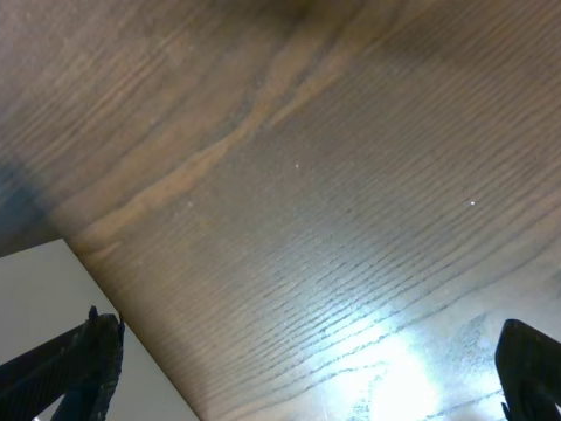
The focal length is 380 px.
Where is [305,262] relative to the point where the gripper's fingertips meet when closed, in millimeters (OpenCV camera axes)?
(11, 1, 165)

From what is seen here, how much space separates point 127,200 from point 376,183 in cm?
17.6

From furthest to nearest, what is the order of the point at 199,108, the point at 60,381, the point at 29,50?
the point at 29,50 > the point at 199,108 > the point at 60,381

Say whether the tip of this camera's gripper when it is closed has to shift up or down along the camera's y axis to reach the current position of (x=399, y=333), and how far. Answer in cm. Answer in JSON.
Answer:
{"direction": "down", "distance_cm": 5.0}

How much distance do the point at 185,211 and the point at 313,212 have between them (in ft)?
0.299

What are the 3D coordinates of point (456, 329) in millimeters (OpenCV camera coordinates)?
(117, 79, 244)

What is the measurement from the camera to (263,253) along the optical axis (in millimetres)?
265

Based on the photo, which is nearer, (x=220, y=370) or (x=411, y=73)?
(x=411, y=73)

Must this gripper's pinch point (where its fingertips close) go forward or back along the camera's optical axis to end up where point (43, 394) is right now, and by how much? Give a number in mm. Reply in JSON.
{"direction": "back", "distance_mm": 23}

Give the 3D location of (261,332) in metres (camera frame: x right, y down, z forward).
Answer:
(-0.013, 0.088, 0.276)

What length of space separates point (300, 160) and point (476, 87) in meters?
0.115

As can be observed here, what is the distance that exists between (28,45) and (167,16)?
106mm

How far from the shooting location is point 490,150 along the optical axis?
0.221 meters

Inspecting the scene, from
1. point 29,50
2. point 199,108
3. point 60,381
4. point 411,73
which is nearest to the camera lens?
point 60,381

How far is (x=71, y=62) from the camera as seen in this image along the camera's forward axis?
272 mm

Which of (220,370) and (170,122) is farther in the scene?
(220,370)

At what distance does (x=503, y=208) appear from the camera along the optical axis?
22.5 centimetres

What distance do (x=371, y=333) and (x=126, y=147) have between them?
8.43 inches

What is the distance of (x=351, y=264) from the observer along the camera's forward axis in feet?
0.828

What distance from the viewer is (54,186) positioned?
0.959 ft

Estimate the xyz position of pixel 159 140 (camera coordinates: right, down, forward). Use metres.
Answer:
(-0.083, -0.048, 0.267)

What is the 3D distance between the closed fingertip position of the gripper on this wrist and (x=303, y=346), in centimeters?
18.7

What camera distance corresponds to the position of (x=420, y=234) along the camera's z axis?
239 mm

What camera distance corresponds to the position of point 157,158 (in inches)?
10.63

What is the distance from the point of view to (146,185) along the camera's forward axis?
0.903 ft

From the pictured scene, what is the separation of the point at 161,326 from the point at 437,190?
22.2 cm

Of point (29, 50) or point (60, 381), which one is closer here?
point (60, 381)
